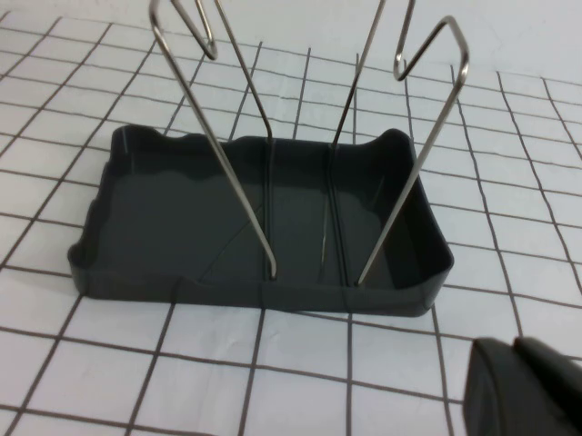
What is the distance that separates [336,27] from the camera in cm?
56.2

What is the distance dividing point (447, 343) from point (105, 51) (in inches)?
15.93

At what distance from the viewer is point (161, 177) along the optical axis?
410mm

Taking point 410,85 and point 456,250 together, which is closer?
point 456,250

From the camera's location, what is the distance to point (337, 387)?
0.31m

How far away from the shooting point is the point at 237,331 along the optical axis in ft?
1.07

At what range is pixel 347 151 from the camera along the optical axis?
43.0 cm

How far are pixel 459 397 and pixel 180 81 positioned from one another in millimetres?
345

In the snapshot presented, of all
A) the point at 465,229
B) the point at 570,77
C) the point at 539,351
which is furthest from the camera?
the point at 570,77

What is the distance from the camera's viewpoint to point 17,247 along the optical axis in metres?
0.35

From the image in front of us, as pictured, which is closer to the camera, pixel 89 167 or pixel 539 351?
pixel 539 351

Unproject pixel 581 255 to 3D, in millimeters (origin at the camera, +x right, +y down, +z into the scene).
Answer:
(218, 19, 415)

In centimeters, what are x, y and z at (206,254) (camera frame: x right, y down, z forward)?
(-5.4, 1.6, 36.3)

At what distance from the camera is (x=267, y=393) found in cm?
30.0

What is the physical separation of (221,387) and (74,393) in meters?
0.07

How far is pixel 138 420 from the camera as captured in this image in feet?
0.92

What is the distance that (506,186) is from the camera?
465mm

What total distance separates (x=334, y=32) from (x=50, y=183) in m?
0.32

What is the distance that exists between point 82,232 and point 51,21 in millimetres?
296

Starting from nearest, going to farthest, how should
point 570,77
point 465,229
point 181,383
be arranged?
point 181,383 < point 465,229 < point 570,77

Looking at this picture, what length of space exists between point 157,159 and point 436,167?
0.757 ft

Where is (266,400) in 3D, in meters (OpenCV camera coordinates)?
(-0.012, 0.092, 0.297)

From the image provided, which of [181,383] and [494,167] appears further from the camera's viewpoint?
[494,167]
